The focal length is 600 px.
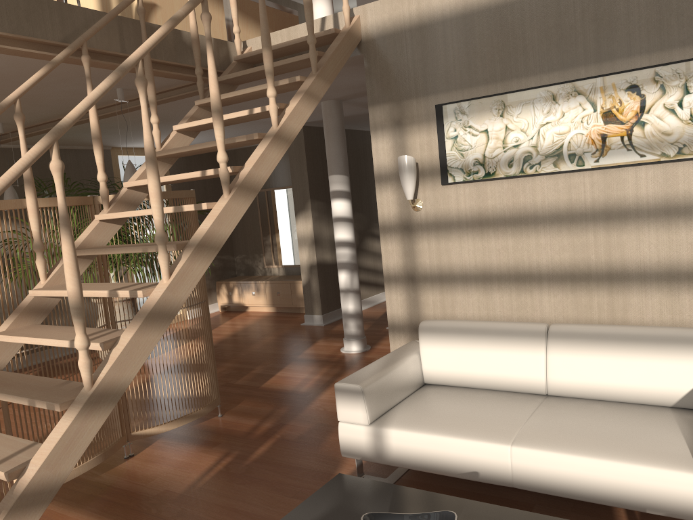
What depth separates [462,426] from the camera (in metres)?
2.75

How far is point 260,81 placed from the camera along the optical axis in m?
4.45

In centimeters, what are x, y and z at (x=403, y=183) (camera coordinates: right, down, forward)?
(35, -47, 371)

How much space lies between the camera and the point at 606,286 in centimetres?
329

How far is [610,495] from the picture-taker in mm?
2335

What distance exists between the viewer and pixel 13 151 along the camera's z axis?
651 cm

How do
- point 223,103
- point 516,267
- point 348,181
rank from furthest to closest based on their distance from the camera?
point 348,181
point 223,103
point 516,267

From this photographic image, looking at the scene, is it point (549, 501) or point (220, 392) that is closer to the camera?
point (549, 501)

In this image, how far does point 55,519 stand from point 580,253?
3116 millimetres

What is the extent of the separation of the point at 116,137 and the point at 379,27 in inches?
158

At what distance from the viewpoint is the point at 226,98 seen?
377cm

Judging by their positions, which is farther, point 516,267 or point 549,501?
point 516,267

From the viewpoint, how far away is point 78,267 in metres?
2.19

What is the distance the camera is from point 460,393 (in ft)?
10.5

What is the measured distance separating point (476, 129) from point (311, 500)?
2.27m

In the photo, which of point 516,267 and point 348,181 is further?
point 348,181

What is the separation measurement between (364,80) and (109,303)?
8.51ft

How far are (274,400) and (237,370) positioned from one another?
1.08 meters

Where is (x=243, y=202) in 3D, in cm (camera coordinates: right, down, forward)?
(-50, -28, 291)

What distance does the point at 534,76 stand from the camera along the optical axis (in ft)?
11.0

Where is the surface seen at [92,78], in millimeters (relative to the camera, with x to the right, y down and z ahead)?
(-1763, -1261, 4165)

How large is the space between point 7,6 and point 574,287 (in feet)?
11.0

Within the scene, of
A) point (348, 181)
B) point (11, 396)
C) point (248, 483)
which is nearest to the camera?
point (11, 396)
